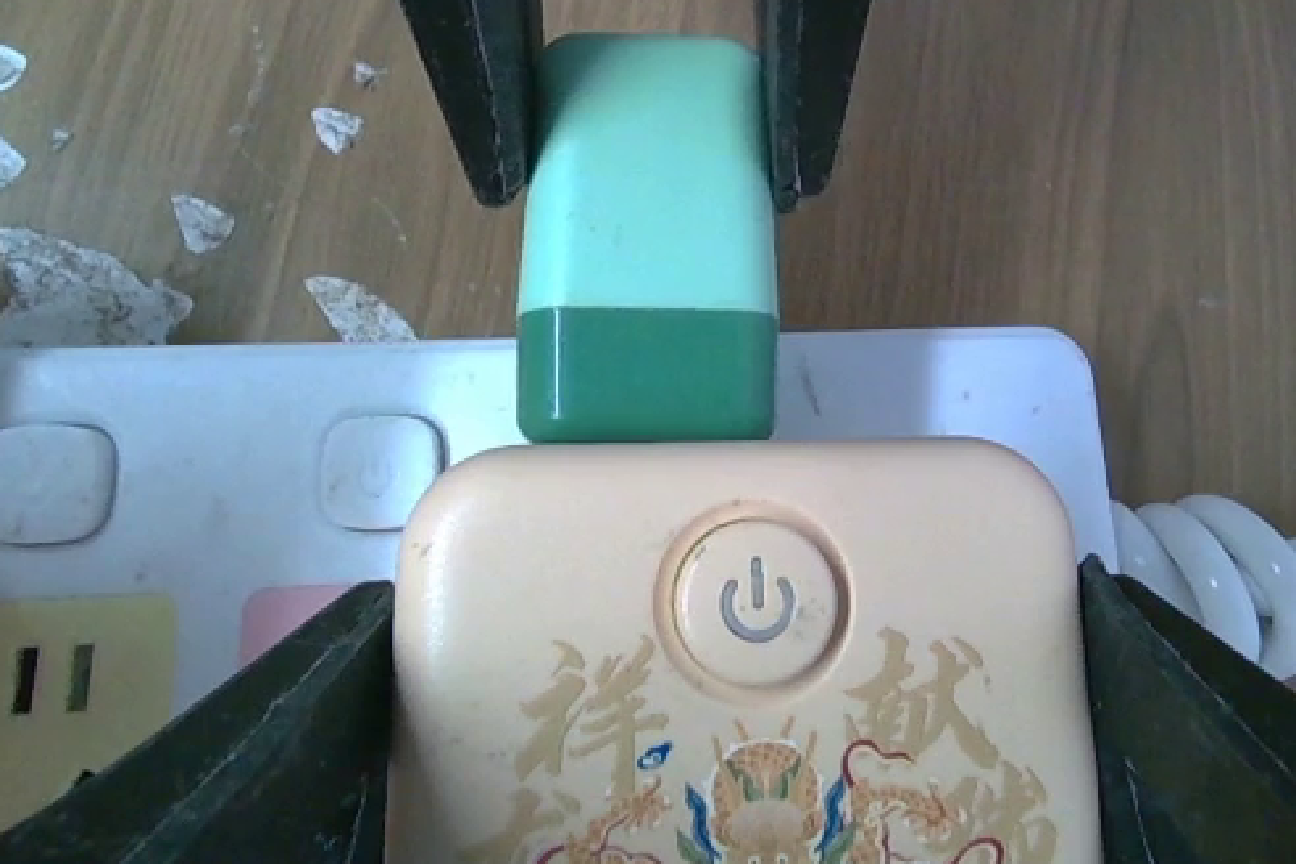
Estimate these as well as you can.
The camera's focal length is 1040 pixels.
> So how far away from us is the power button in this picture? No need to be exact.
roughly 8 cm
